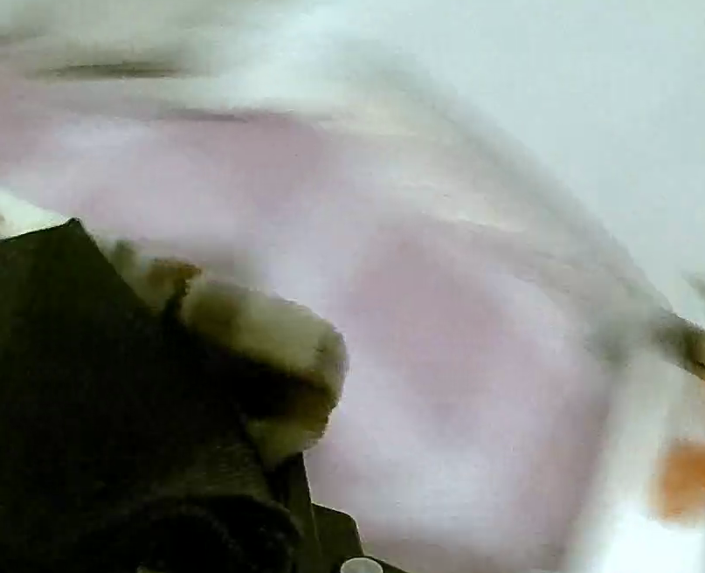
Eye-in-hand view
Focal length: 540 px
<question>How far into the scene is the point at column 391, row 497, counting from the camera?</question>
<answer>It's roughly 18.5 cm from the lens.</answer>
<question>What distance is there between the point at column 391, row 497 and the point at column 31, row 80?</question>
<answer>About 22.5 cm apart.</answer>
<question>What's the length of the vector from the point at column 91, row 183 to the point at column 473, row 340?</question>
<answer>Close to 17.0 cm.</answer>
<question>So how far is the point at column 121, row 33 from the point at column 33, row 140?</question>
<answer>approx 7.8 cm</answer>
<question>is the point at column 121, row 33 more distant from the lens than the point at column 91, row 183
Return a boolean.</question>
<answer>True</answer>
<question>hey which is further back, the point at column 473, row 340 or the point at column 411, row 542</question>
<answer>The point at column 473, row 340, by depth.</answer>
